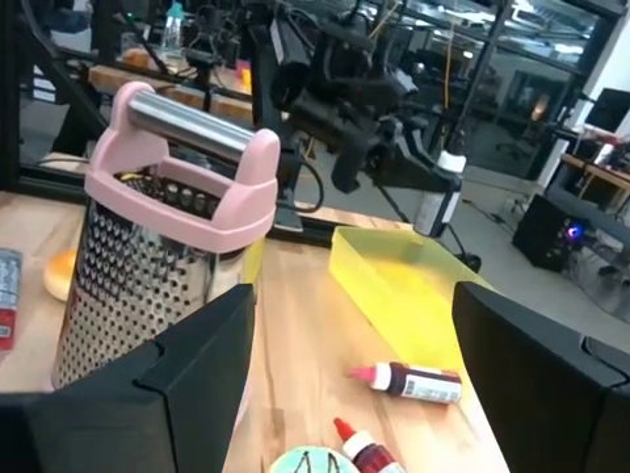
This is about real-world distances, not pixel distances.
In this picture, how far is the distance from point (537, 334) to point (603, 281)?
3.81 metres

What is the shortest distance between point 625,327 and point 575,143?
1.64 m

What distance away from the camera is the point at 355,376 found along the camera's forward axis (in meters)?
0.47

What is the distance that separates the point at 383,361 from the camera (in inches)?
20.03

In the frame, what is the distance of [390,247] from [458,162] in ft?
0.94

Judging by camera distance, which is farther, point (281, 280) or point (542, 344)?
point (281, 280)

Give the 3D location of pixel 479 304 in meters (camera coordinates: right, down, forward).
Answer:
(0.036, 0.015, 0.092)

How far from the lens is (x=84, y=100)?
58.3 cm

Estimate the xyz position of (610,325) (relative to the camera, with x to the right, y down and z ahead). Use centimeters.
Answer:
(198.7, 59.5, 281.3)

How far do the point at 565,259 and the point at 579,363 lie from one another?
3.90 metres

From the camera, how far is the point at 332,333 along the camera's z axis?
53.2 cm

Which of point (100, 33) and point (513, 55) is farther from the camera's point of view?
point (513, 55)

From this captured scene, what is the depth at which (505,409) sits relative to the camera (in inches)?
3.25

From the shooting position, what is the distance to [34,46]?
21.23 inches

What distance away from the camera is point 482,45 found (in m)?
4.78

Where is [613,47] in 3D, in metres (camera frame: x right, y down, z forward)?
(3.103, -1.955, 4.318)

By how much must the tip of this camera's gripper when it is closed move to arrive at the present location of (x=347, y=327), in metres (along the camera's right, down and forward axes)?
(0.029, 0.099, 0.440)

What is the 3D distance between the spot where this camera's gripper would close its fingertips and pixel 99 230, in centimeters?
22.5

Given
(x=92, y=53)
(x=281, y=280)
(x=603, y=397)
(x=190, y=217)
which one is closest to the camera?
(x=603, y=397)

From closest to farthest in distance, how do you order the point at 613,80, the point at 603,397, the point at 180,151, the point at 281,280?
the point at 603,397, the point at 180,151, the point at 281,280, the point at 613,80

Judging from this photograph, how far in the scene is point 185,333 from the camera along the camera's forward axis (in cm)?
7.6

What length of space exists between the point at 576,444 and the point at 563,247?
12.622 feet

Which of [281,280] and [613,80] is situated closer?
[281,280]

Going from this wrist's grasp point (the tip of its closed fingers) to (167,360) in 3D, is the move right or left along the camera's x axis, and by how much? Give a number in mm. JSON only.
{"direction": "left", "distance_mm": 35}

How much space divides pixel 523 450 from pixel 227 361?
58 millimetres

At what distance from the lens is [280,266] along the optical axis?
644mm

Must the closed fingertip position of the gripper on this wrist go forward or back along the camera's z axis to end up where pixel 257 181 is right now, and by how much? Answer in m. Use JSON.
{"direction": "forward", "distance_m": 0.151}
